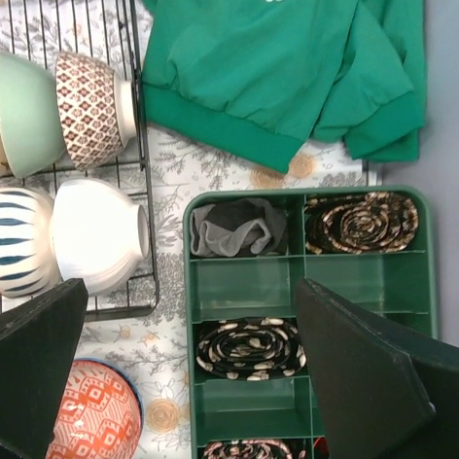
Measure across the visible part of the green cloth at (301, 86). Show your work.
Real size ≈ 29.7 cm
Edge pixels: (145, 86), (425, 86)
Size in pixels = 425 - 145 = 280 px
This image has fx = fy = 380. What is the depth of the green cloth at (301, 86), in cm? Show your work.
Depth = focal length · real size / size in pixels = 380 · 29.7 / 280 = 40.3 cm
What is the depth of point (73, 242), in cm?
32.2
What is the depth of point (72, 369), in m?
0.359
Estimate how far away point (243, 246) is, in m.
0.394
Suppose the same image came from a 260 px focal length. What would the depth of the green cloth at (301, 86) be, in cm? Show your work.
Depth = focal length · real size / size in pixels = 260 · 29.7 / 280 = 27.6 cm
